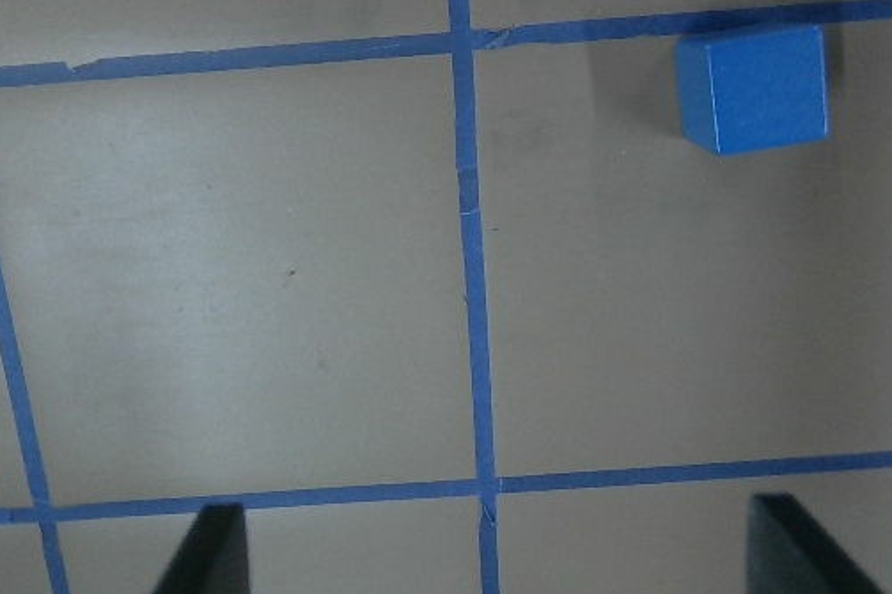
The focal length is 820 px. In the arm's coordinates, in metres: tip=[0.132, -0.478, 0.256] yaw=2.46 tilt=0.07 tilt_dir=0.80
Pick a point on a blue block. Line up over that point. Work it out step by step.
Blue block: at (752, 82)
Going straight down, the gripper lands at: (458, 243)
Offset right in the picture ≈ 0.124 m
Offset up in the picture ≈ 0.077 m
Picture right, in the arm's axes = (cos(yaw), sin(yaw)) = (cos(2.46), sin(2.46)) = (-0.777, 0.630)
Picture up, in the arm's axes = (-sin(yaw), cos(yaw)) = (-0.630, -0.777)
Move = offset right · picture right + offset up · picture up = 0.124 · (-0.777, 0.630) + 0.077 · (-0.630, -0.777) = (-0.145, 0.018) m
New position = tip + move = (0.132, -0.478) + (-0.145, 0.018) = (-0.013, -0.460) m
Distance to move = √((-0.145)² + 0.018²) = 0.146 m
Lined up before the move (within 0.02 m)? 0.146 ≥ 0.02, so no
